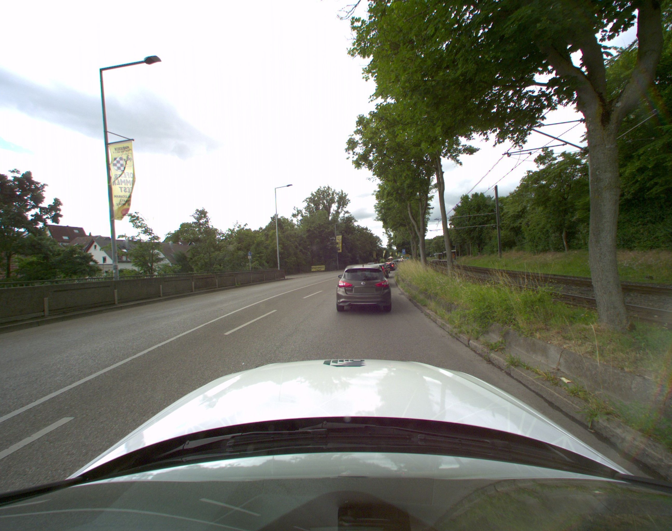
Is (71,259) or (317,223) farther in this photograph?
(317,223)

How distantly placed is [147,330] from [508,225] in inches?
1575

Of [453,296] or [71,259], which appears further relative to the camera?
[71,259]

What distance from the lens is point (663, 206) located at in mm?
14920

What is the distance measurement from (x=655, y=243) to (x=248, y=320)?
24.4m

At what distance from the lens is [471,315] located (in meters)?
5.05

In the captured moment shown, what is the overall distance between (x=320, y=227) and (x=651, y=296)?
4822 centimetres

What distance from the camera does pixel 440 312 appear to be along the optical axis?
6.61 meters

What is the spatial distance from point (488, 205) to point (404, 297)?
4574cm

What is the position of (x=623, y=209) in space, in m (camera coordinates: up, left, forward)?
(3.70, -19.40, 17.22)

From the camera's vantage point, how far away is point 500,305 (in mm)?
4843

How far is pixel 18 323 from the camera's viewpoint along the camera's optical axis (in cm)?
638

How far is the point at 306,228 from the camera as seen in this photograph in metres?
52.1

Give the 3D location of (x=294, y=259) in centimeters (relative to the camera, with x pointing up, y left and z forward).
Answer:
(74, 810, 4401)

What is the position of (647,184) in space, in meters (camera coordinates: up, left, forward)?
(4.67, -18.36, 15.04)

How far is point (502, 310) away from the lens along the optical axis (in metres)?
4.84

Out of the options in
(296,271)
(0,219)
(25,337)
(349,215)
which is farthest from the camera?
(349,215)

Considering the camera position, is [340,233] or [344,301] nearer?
[344,301]

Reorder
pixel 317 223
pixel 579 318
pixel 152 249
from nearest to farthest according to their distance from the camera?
pixel 579 318, pixel 152 249, pixel 317 223

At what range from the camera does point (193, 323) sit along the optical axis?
6.74 m

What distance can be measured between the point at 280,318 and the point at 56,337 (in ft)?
16.0

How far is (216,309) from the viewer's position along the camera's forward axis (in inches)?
343

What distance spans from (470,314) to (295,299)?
7451mm
